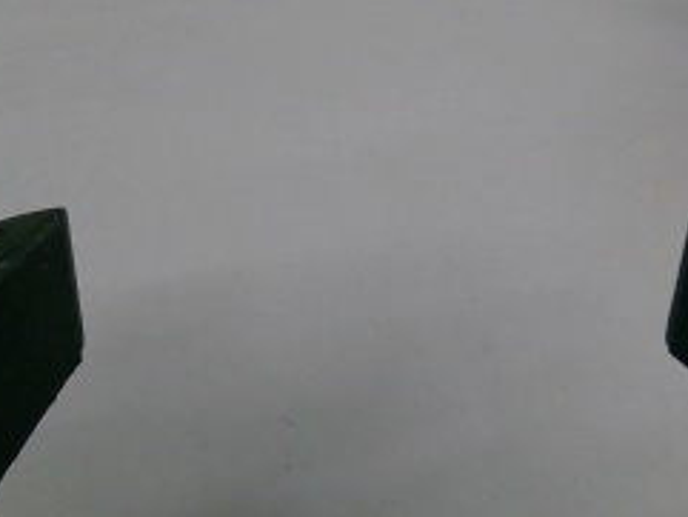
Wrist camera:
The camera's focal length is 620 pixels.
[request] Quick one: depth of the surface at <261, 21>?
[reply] 21 cm
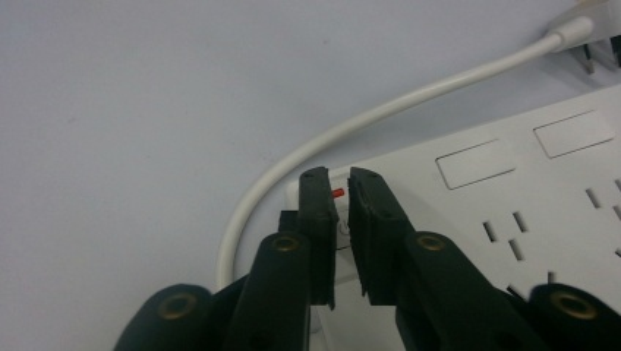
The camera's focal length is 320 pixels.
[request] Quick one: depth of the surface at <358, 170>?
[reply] 10 cm
